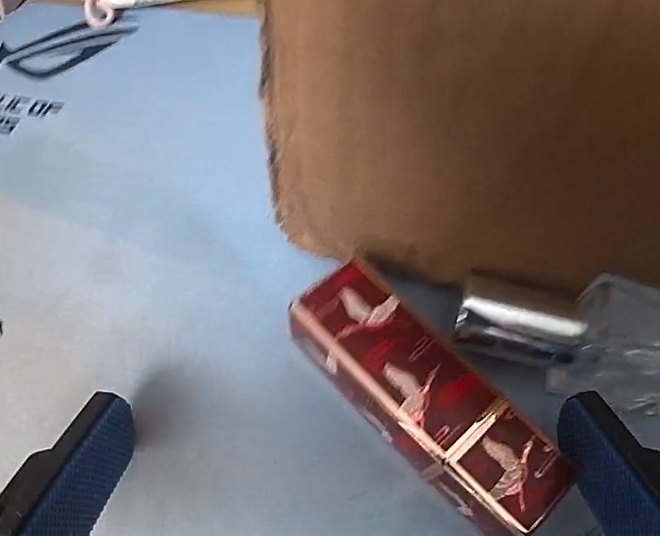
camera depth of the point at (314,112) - 92 mm
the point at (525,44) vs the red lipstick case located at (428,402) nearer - the point at (525,44)
